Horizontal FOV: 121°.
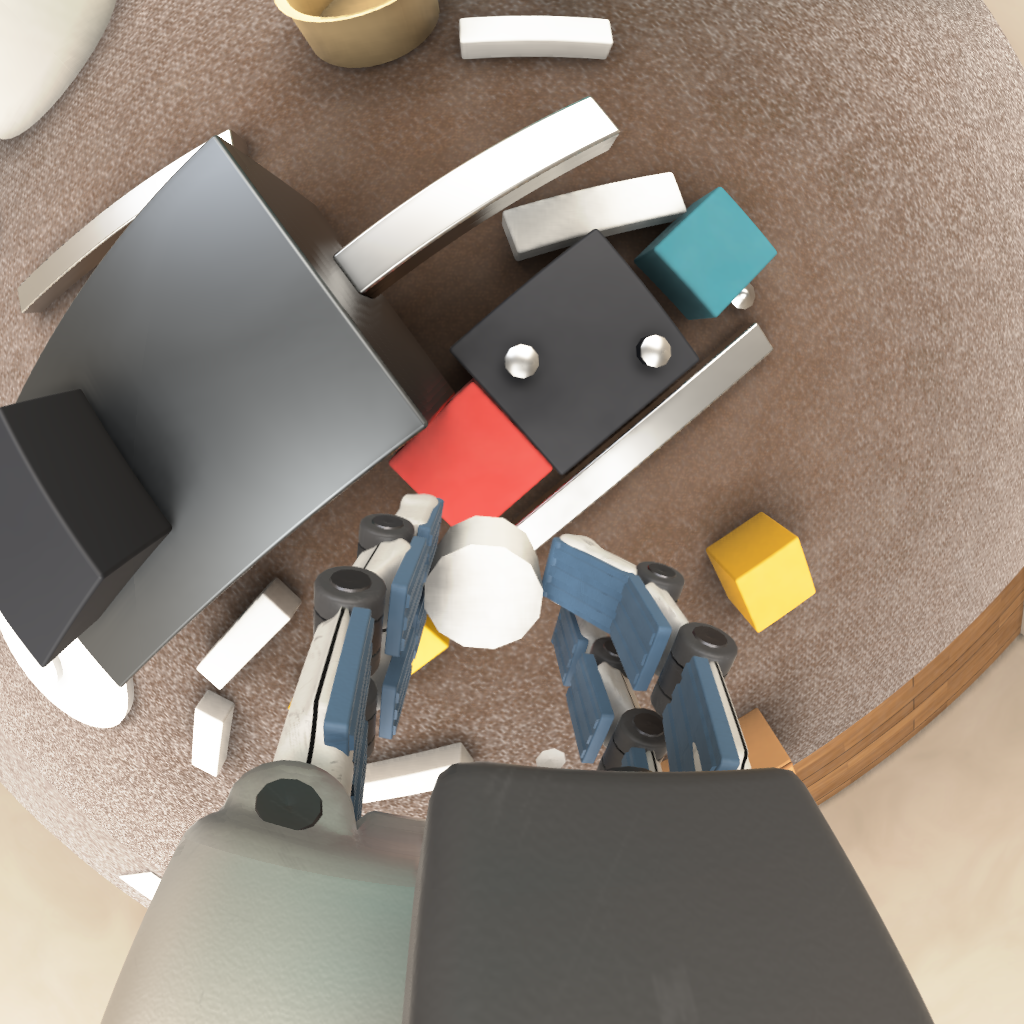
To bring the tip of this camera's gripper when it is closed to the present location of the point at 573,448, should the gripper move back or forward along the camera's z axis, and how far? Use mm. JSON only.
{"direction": "forward", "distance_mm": 91}

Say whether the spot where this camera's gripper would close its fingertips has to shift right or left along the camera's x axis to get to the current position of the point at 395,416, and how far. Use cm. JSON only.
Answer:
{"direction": "left", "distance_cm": 3.7}

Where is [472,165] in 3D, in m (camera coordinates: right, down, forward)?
(-0.017, -0.148, 0.170)

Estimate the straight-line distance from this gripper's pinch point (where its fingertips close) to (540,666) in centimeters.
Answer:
21.4

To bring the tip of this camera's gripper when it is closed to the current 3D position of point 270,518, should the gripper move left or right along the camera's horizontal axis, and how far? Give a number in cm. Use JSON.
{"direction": "left", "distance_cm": 9.0}

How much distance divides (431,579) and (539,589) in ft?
0.104

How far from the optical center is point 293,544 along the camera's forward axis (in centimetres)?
30.3

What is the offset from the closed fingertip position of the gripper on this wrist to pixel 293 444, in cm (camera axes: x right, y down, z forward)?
(-7.6, -5.3, 1.5)

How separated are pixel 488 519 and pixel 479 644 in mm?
40

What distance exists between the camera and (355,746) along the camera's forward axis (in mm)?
64

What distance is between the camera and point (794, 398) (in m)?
0.282

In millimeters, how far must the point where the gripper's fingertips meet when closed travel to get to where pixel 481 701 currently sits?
236

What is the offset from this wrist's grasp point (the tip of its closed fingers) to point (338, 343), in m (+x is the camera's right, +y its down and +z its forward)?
(-0.056, -0.086, 0.004)

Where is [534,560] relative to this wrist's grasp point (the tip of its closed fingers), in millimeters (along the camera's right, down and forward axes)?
(10, -13, 4)

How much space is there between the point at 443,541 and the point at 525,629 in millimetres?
38

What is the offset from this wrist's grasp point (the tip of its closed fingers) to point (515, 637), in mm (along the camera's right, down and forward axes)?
(4, 10, -3)

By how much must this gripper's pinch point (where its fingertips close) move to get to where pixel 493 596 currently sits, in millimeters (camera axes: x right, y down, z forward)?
(-2, -4, -12)

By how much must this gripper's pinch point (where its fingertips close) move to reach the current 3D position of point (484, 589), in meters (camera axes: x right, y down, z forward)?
(-0.005, -0.006, -0.012)

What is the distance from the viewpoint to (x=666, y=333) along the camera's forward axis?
22.0 cm

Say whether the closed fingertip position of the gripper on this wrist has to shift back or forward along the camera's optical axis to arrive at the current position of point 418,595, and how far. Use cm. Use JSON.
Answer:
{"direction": "back", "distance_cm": 2.5}
